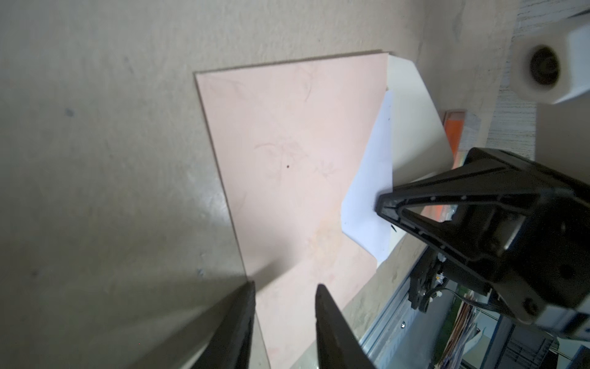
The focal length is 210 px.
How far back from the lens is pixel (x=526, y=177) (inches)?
4.5 inches or so.
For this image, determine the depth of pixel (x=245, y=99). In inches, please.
2.8 inches.
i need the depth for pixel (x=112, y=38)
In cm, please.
That's 4.9 centimetres.
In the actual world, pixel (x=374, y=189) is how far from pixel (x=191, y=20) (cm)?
Best guess: 13.3 centimetres.
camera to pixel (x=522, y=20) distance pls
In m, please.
The depth is 0.367 metres.
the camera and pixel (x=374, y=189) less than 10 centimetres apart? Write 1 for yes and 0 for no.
0
